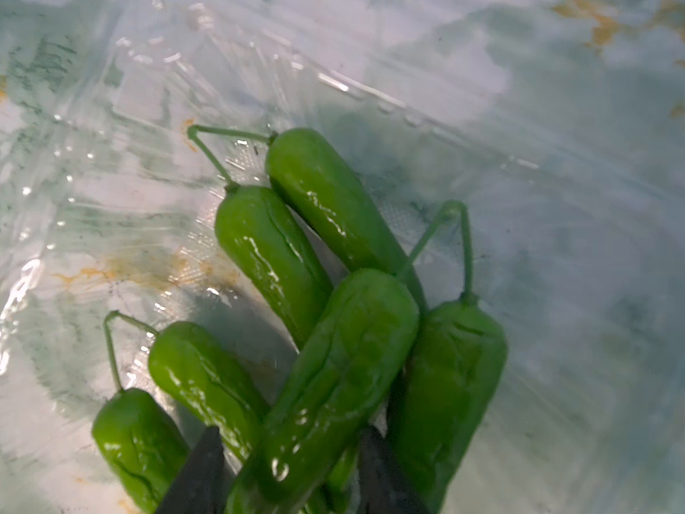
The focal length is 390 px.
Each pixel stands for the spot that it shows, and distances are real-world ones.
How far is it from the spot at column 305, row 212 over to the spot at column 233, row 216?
2.2 cm

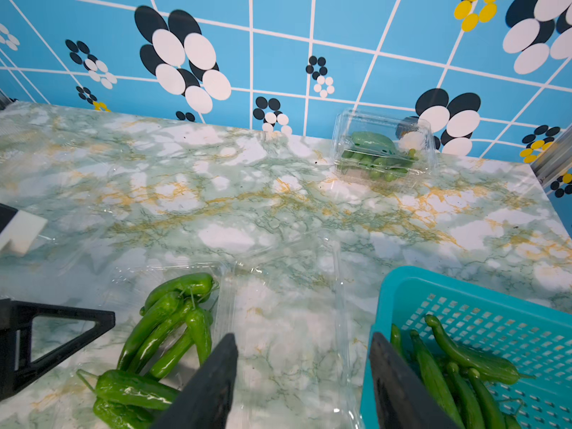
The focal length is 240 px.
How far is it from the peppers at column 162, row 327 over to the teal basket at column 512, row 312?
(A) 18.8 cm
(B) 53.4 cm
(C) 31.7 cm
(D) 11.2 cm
(C)

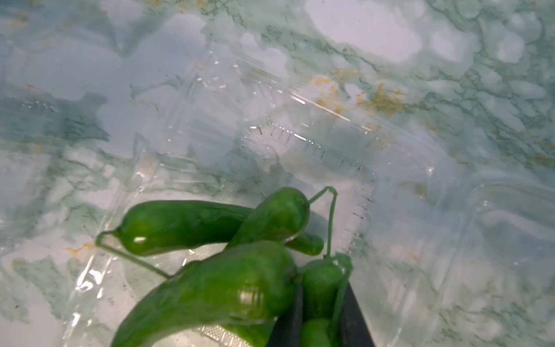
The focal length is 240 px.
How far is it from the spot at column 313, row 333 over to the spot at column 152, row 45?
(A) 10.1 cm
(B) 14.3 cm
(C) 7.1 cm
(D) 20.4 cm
(D)

